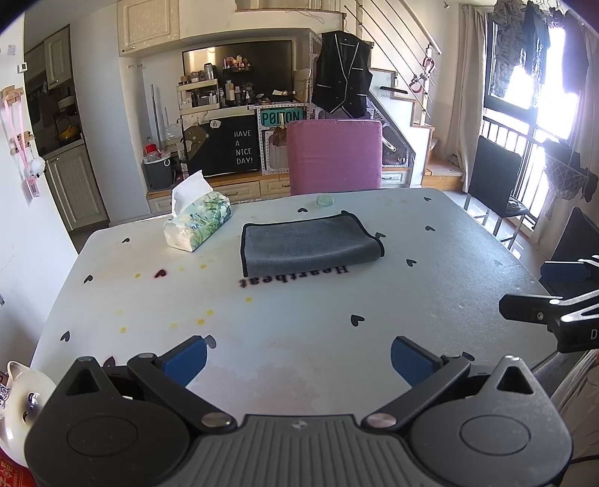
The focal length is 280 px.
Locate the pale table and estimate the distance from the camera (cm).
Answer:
(300, 330), 46.6 cm

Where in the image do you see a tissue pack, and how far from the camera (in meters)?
[197, 221], 0.621 meters

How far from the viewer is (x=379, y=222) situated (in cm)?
72.6

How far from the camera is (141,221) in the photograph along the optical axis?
76.0 cm

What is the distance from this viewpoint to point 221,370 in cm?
40.4

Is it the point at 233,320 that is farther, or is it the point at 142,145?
the point at 142,145

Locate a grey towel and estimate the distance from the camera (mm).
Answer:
(311, 245), 616 mm

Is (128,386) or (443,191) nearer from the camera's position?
(128,386)

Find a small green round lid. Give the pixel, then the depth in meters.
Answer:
(324, 200), 0.804 meters

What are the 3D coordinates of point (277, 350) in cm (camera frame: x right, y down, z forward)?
(-3.3, 12.5, 43.5)

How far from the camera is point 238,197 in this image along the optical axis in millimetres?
2296

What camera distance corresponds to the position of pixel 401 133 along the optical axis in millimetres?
2191

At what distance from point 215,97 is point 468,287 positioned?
2204 millimetres

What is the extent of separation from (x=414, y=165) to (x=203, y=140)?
1.983 metres

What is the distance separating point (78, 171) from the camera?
1.761 metres

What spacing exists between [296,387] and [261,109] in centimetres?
209.5

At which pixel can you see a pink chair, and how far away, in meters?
(334, 157), 2.002 meters

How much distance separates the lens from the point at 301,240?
25.18 inches

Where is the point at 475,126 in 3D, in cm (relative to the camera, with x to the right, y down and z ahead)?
(193.1, -159.6, 228.2)

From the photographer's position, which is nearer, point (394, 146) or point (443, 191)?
point (394, 146)

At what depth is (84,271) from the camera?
58.5cm

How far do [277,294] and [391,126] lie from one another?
226.0cm
